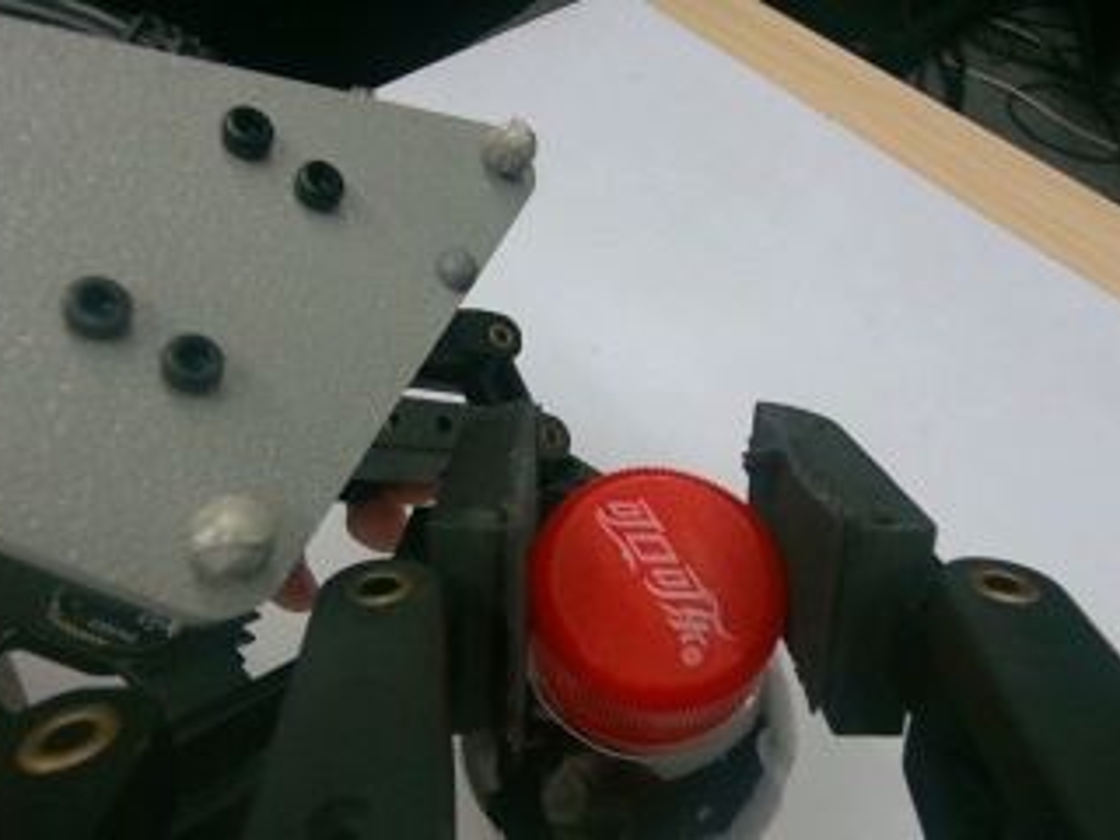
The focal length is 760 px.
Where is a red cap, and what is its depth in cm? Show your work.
Pixel: (659, 607)
Edge pixels: (530, 624), (782, 624)
Size in pixels = 782 - 530 = 252 px
Real size ≈ 3.1 cm
Depth = focal length * real size / size in pixels = 760 * 3.1 / 252 = 9.3 cm
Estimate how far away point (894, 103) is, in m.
0.503
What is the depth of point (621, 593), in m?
0.090
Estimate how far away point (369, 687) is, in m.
0.069
